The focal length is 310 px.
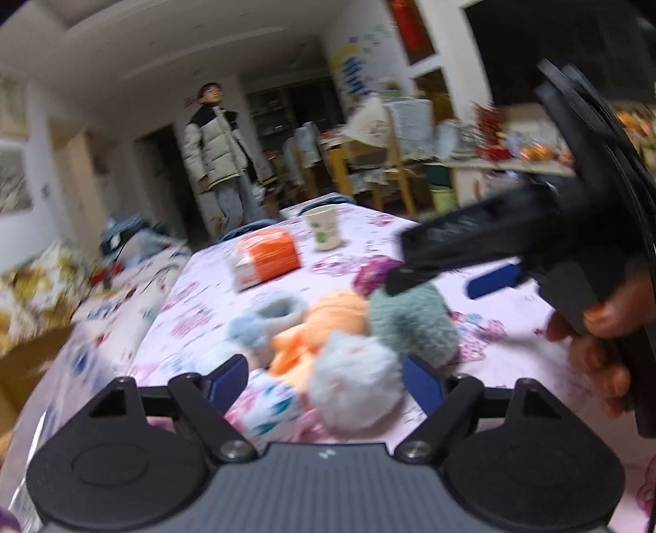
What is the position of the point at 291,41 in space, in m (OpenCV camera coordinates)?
(-0.412, -2.935, 2.751)

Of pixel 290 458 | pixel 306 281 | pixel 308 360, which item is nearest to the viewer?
pixel 290 458

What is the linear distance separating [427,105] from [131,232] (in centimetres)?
210.9

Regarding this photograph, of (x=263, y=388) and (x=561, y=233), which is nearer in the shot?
(x=561, y=233)

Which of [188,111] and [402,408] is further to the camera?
[188,111]

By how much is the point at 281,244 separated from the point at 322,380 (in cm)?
35.2

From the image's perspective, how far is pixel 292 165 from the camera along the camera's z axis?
2.684 m

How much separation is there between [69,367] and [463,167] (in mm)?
1823

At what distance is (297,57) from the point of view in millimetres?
3359

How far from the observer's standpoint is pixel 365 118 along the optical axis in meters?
1.754

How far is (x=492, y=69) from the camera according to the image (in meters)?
1.171

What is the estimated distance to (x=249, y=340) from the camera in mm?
270

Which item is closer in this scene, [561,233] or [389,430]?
[561,233]

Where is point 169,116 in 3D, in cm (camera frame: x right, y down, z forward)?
(-209.4, -230.1, 323.8)

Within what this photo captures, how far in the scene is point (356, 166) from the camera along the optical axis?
213.0 cm

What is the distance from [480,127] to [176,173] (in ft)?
13.667

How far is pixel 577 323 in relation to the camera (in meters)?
0.121

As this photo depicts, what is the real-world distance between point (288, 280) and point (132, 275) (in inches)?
51.64

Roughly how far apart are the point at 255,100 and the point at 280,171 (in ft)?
4.704

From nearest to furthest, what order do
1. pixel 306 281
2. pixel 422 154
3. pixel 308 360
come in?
pixel 308 360, pixel 306 281, pixel 422 154

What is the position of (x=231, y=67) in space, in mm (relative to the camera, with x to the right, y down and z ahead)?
(-1199, -2797, 2999)

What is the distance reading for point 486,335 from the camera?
0.246 meters

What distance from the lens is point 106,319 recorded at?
2.995 feet
